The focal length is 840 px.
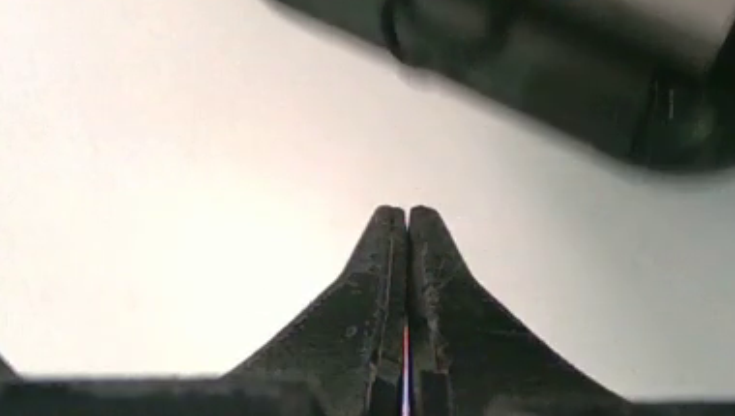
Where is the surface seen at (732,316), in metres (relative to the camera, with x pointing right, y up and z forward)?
(0.075, -0.022, 0.168)

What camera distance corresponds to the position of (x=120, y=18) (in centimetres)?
22.6

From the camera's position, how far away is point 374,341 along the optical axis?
87 millimetres

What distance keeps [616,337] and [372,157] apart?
6.8 cm

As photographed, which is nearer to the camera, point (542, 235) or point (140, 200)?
point (542, 235)

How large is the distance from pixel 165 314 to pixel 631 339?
0.12 m

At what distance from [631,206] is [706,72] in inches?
1.51

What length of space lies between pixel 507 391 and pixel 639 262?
0.11 m

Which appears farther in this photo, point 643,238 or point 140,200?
point 140,200

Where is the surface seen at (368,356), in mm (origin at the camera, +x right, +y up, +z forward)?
(0, -14, 83)

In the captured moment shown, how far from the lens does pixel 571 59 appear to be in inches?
6.22

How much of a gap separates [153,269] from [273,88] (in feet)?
0.19

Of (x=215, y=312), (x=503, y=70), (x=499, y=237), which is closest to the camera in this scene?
(x=503, y=70)

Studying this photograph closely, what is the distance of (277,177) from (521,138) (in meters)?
0.06

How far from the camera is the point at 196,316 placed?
0.720 ft

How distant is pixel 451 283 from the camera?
10.5cm

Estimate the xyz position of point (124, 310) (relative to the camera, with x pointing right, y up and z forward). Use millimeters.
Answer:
(-64, -27, 228)

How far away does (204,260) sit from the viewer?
218 mm

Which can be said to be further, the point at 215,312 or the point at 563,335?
the point at 215,312

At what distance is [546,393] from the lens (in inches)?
2.88

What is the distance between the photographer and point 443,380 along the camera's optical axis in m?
0.08

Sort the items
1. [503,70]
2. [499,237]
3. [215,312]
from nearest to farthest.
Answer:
1. [503,70]
2. [499,237]
3. [215,312]

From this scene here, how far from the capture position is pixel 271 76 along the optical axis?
20.8 centimetres
